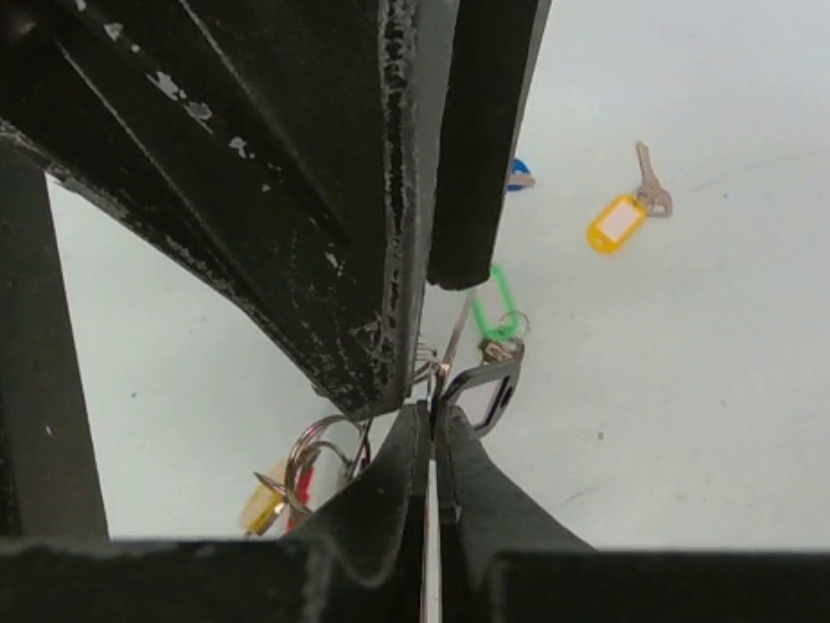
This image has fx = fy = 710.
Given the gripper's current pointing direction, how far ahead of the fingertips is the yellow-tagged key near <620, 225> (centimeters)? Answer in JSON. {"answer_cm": 24.2}
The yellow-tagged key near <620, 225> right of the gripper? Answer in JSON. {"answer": true}
